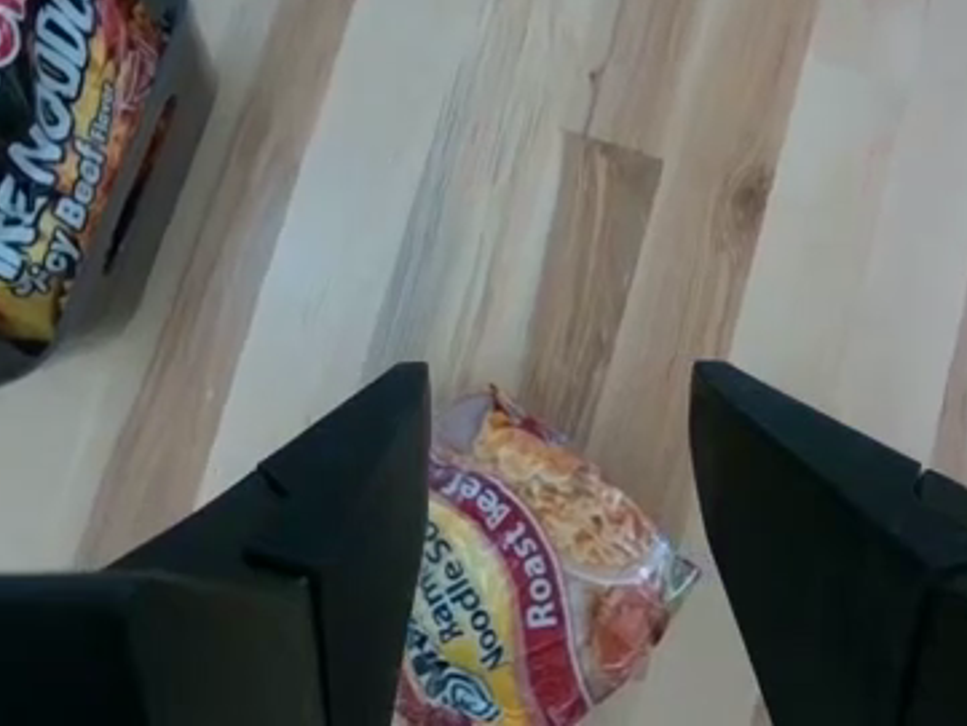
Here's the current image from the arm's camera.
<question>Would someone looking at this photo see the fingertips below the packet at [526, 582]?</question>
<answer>No.</answer>
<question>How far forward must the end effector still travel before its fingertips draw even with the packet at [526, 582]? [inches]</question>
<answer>Around 5.0 in to go.</answer>
